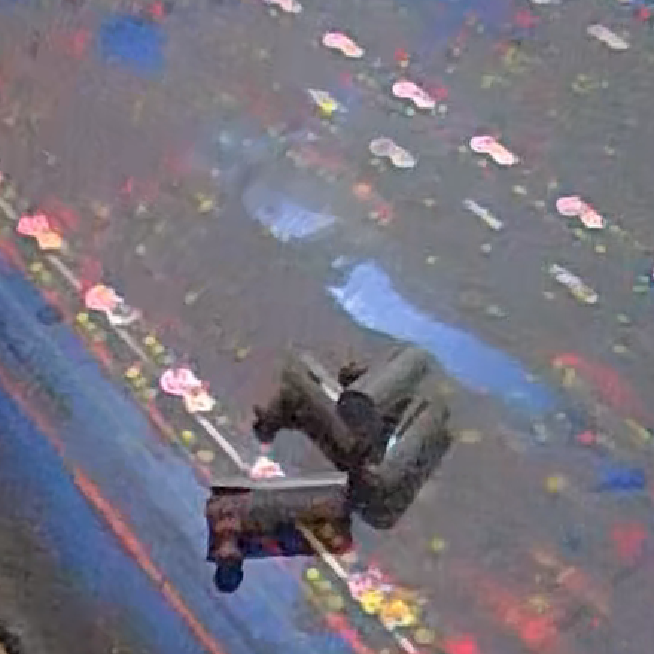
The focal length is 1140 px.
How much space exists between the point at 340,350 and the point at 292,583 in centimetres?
12.4

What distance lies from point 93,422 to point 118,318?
6.5 centimetres

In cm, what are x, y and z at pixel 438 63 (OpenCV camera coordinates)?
(7.6, -18.0, 76.2)

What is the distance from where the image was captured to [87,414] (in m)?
0.592

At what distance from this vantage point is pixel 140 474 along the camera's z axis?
1.851ft

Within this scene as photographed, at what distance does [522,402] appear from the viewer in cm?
57.8

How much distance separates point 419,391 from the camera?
573 mm

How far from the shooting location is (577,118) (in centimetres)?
71.3

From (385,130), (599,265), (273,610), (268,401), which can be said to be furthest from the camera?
(385,130)

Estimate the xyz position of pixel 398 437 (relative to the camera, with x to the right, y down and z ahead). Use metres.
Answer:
(0.035, 0.053, 0.552)

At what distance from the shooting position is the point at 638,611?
0.501 meters

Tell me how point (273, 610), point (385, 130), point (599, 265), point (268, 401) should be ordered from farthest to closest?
point (385, 130)
point (599, 265)
point (268, 401)
point (273, 610)

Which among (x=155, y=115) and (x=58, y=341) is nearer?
(x=58, y=341)

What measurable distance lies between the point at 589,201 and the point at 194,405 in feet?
0.869

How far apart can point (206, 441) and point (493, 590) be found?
160mm

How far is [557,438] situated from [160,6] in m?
0.452

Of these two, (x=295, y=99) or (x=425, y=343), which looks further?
(x=295, y=99)

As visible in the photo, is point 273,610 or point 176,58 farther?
point 176,58

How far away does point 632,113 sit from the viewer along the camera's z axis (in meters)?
0.715

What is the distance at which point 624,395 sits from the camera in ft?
1.901

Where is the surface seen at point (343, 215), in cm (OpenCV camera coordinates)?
(1.0, -6.5, 66.1)

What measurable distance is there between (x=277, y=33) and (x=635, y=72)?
0.250 metres

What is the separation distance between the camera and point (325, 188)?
678 mm
